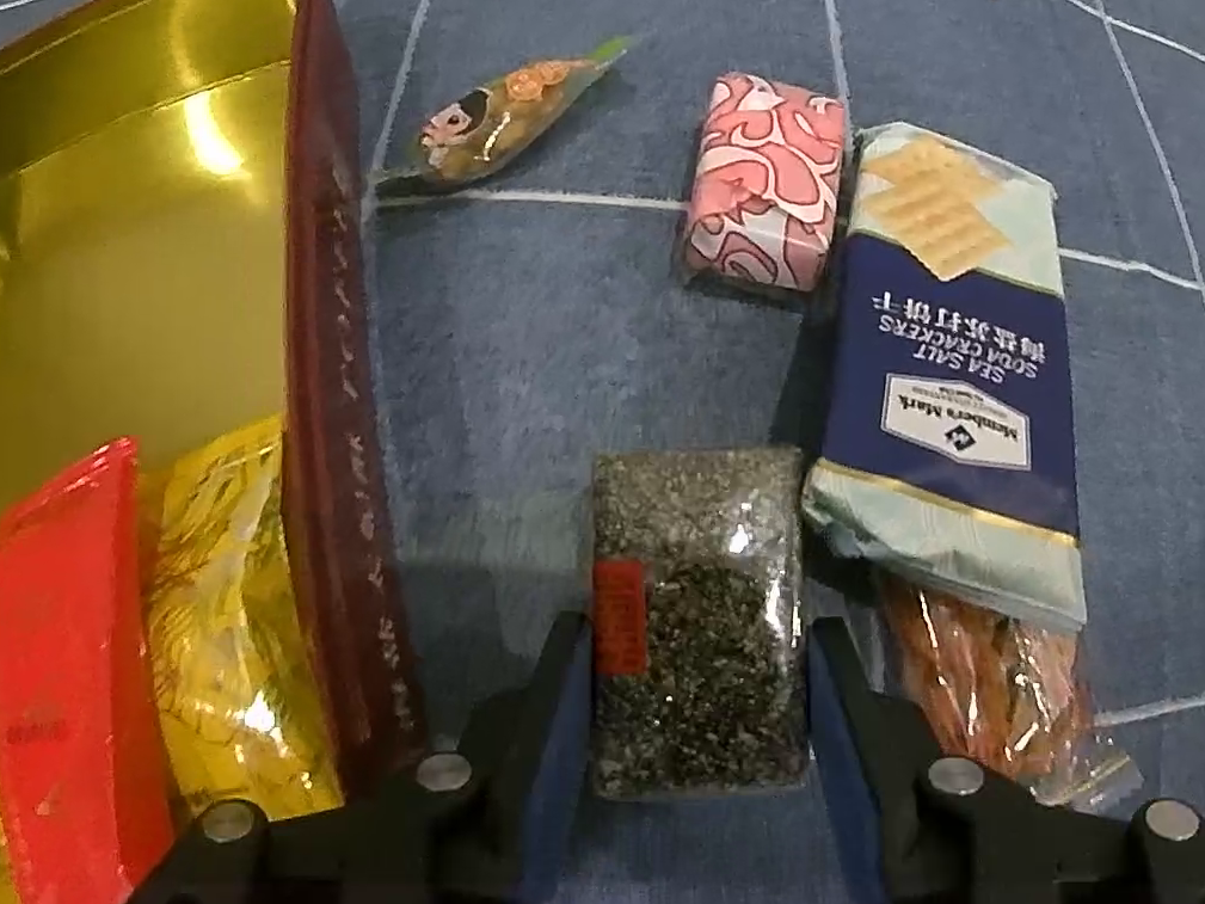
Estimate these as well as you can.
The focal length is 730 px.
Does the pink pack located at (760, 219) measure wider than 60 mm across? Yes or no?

No.

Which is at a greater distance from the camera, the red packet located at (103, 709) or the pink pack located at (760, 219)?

The pink pack.

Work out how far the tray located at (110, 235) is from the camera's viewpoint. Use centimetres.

Approximately 14.8 cm.

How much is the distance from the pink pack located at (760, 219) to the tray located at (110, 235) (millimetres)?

Approximately 175 mm.

